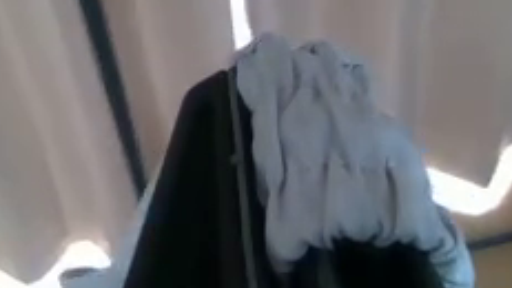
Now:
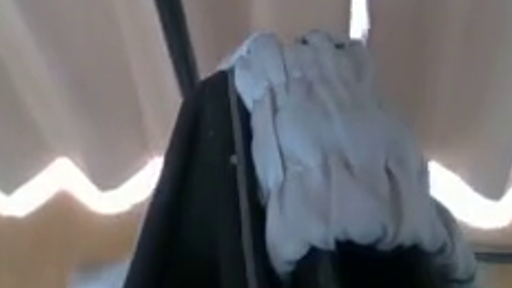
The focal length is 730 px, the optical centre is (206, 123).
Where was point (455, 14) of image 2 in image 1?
[319, 37]
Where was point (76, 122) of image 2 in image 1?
out of view
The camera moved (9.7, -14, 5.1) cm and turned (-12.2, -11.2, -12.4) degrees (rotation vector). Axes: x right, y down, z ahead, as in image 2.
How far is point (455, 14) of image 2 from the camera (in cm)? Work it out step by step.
Match in image 1: (319, 37)
Lens distortion: small
Without the rotation = (319, 37) rotated by (12.2, 11.2, 12.4) degrees = (516, -90)
Disparity in y = -90 - 14 = -104 px
Pixels from centre = -90 - 123 = -213 px
Depth = (focal length * move down - pixels from centre * move ahead) / disparity = (730 * (-14) - (-213) * 5.1) / (-104) = (-10220 - (-1086.3)) / (-104) = -9133.7 / (-104) = 87.8 cm
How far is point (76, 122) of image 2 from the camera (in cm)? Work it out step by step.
Match in image 1: out of view, so can't triangulate
Estimated depth: about 112.4 cm
